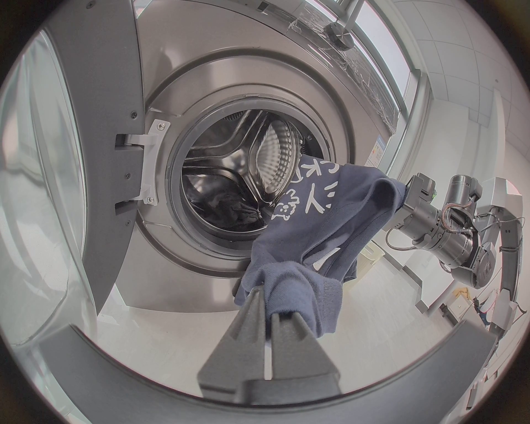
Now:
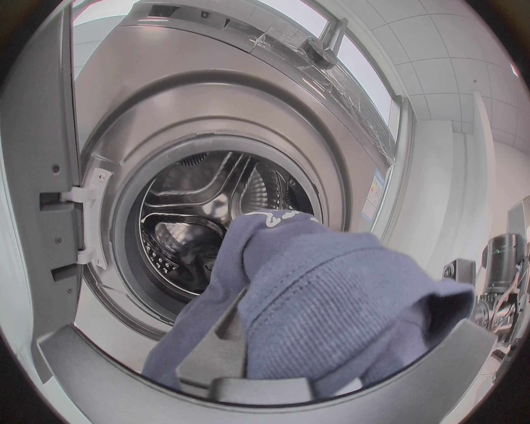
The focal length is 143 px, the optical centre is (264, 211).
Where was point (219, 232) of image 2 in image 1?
[236, 181]
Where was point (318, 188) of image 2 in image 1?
[329, 143]
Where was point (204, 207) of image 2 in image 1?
[223, 160]
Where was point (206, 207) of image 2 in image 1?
[225, 160]
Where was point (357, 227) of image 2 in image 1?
hidden
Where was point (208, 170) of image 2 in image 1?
[225, 127]
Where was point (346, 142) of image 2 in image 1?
[354, 110]
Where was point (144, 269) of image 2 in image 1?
[184, 208]
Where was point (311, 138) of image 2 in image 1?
[327, 104]
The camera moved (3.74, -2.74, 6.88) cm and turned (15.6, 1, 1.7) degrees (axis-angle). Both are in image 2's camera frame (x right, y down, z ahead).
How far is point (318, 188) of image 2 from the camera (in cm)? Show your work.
Match in image 1: (329, 143)
Lens distortion: too large to triangulate
Depth: about 21.1 cm
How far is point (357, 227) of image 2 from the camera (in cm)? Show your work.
Match in image 1: hidden, so can't triangulate
Depth: about 27.3 cm
